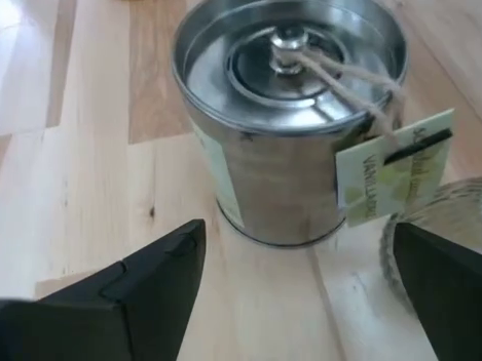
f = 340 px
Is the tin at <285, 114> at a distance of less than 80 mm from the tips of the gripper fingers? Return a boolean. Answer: True
